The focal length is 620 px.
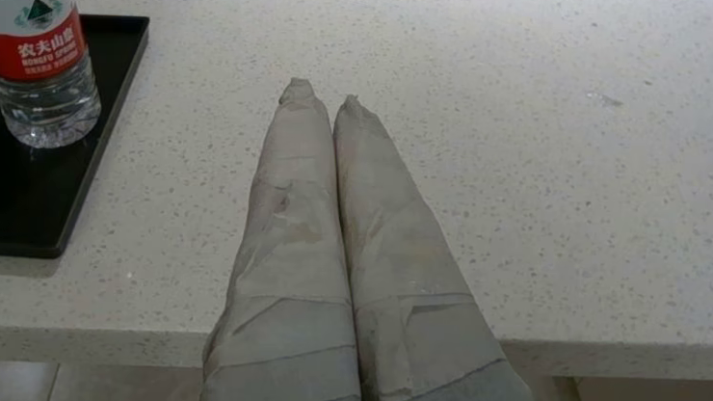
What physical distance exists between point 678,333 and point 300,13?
0.37 metres

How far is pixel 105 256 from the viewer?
1.156ft

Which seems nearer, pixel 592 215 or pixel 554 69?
pixel 592 215

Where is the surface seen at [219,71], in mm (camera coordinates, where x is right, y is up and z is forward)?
(-109, 102, 477)

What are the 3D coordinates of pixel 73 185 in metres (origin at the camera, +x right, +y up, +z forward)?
(-0.181, 0.009, 0.376)

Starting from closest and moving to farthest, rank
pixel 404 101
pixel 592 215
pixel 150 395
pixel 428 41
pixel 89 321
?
pixel 89 321, pixel 592 215, pixel 404 101, pixel 428 41, pixel 150 395

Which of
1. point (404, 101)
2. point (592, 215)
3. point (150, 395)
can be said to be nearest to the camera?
point (592, 215)

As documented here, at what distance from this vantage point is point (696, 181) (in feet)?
1.46

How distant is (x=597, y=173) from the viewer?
1.445 feet

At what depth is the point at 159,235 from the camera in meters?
0.37

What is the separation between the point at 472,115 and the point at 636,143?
0.377ft

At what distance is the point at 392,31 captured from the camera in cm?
53.5

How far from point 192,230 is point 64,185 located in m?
0.09

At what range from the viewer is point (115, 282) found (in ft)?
1.12

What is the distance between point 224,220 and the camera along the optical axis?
1.246 feet

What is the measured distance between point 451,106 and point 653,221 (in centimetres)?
15.3

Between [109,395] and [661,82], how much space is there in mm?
1012

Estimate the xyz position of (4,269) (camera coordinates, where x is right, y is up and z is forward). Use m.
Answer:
(-0.204, -0.041, 0.339)

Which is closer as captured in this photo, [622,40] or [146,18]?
[146,18]

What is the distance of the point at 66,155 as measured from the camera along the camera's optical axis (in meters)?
0.39

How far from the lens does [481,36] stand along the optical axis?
1.774ft

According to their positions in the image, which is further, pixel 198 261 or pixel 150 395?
pixel 150 395

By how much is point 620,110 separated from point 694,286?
0.16 m
